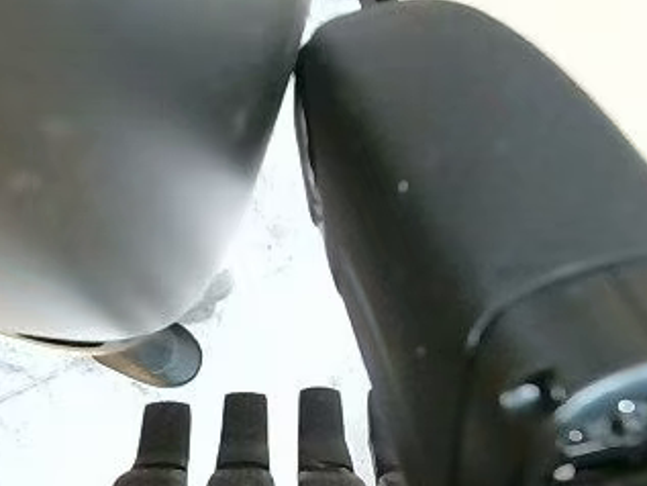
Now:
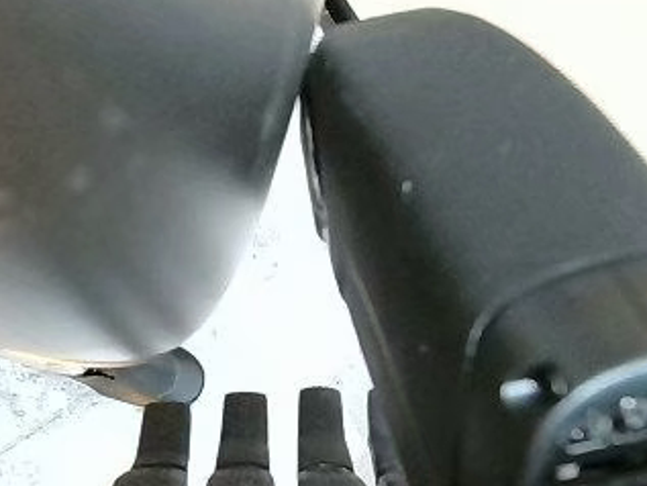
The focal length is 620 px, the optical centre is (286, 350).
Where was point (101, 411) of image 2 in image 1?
[96, 377]
